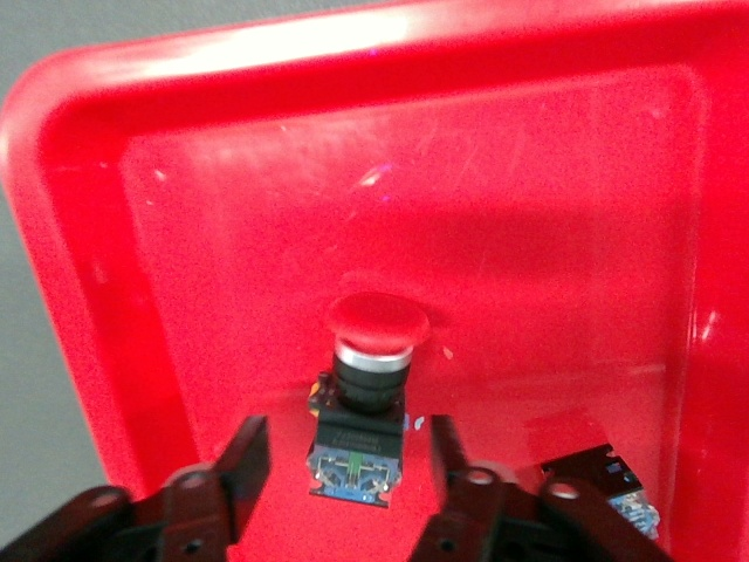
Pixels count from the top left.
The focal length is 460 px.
the red tray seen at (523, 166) approach depth from the jaw tips = 12 mm
TCP correction for the red tray = right 64 mm; up 106 mm
the red button left/right of gripper = right
Up/down to aim the gripper at the red button (camera frame) = up
